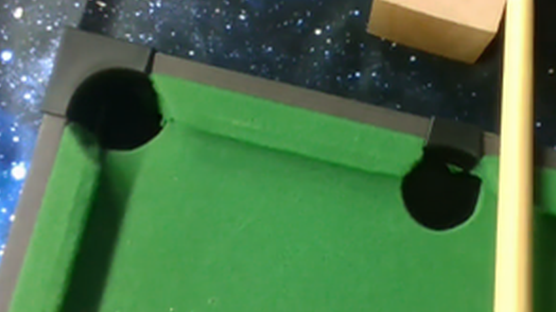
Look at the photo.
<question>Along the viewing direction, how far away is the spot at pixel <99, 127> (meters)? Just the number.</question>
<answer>0.385</answer>
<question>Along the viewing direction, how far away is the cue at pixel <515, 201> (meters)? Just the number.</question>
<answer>0.340</answer>
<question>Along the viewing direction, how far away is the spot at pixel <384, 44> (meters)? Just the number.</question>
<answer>0.435</answer>
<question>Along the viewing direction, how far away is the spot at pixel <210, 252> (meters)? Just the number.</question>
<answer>0.373</answer>
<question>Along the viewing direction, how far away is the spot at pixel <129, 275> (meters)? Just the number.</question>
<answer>0.373</answer>
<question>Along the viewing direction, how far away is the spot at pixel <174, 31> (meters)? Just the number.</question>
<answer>0.441</answer>
